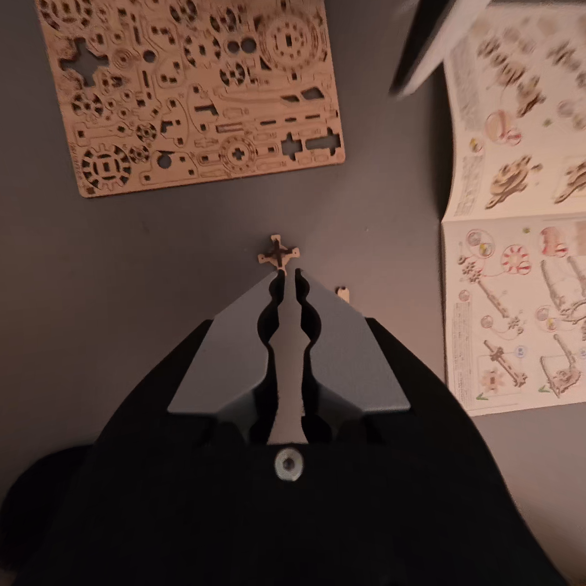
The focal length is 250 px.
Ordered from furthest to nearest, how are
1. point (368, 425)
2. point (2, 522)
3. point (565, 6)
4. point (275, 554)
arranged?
point (565, 6), point (2, 522), point (368, 425), point (275, 554)

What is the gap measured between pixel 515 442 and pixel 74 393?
1.116ft

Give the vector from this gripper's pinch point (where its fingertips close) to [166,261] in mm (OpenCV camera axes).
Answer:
(-87, -9, 18)

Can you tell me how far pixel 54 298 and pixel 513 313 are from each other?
0.336 metres

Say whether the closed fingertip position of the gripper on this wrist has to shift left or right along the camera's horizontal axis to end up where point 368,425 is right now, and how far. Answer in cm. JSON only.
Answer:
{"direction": "right", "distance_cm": 2.0}

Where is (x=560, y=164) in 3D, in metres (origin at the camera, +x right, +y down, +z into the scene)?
(0.185, -0.089, 0.169)

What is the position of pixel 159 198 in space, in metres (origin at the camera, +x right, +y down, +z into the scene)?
(-0.091, -0.064, 0.168)

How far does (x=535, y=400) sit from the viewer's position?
0.653ft

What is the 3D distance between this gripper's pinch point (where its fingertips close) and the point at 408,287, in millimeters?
96

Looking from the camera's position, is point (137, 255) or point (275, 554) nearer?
point (275, 554)

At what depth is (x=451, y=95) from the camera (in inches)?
6.48

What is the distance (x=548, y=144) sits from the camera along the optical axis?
167 mm

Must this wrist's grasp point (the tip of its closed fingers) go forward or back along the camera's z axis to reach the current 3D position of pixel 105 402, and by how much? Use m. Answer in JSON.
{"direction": "forward", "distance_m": 0.021}

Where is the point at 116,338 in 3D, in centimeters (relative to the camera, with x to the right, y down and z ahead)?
(-12.4, 3.2, 17.2)

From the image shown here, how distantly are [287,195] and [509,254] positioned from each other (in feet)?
0.570

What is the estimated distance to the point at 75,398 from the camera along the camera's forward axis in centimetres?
17.2

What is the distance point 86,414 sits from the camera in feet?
0.570

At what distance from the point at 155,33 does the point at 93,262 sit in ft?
0.505

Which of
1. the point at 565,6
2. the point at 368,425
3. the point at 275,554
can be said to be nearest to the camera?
the point at 275,554

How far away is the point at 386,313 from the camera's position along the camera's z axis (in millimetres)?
186

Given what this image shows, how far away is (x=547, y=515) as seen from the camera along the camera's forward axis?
0.678 ft

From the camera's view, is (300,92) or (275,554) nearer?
(275,554)

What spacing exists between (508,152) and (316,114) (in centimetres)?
13.2

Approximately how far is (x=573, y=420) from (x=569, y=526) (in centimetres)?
9.3

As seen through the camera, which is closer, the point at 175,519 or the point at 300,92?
the point at 175,519

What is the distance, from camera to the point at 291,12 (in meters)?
0.164

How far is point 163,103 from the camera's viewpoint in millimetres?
162
